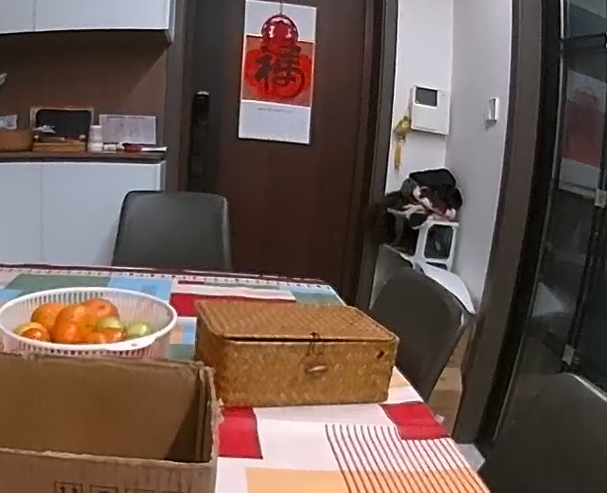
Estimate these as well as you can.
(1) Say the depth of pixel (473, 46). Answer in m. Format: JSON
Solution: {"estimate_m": 2.28}
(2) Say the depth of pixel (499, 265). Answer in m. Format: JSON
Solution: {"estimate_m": 2.03}
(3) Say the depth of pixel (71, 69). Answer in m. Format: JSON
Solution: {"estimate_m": 2.19}
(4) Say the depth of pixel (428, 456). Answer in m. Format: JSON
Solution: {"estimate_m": 0.62}
